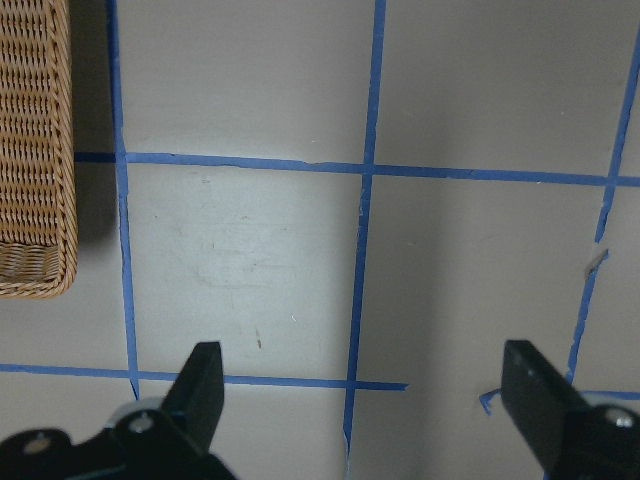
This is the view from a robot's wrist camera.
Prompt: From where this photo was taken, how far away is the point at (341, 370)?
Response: 49.7 centimetres.

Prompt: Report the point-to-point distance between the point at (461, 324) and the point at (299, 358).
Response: 17.4 centimetres.

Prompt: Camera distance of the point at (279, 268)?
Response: 47.7 centimetres.

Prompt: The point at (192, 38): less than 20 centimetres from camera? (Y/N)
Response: N.

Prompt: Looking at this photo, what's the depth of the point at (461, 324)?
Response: 48.4 centimetres.

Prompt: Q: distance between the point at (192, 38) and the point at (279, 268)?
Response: 23.6 centimetres.

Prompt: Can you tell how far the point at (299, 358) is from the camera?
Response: 49.5 centimetres.

